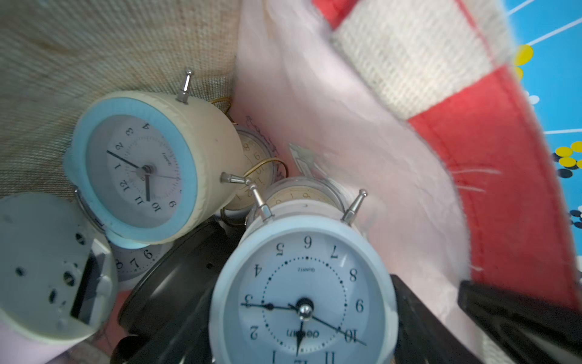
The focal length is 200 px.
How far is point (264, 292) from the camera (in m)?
0.092
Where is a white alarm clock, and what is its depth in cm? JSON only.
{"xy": [304, 296], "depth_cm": 9.3}
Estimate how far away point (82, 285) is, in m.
0.120
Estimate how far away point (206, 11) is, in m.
0.086
